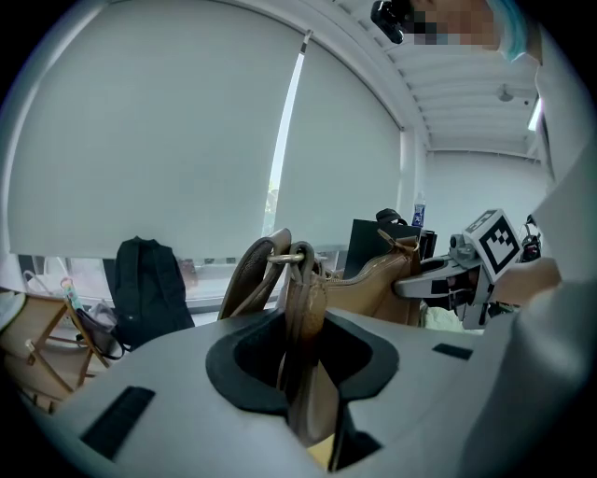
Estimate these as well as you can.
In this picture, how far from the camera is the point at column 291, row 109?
0.669 m.
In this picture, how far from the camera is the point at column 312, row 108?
0.733 m.
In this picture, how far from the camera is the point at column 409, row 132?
1.491 m.
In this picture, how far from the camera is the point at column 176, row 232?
0.520 m.
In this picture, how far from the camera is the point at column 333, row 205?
0.992 m.
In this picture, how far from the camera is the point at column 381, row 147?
1.261 m.
